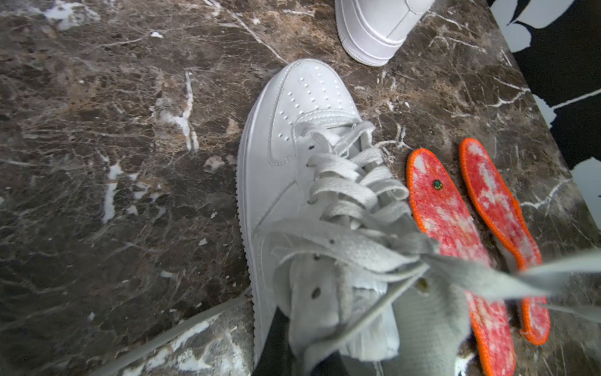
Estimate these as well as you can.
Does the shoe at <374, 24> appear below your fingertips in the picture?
no
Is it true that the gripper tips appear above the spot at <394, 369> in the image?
yes
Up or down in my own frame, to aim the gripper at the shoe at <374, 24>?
up
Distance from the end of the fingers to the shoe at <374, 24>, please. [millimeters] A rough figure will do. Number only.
262
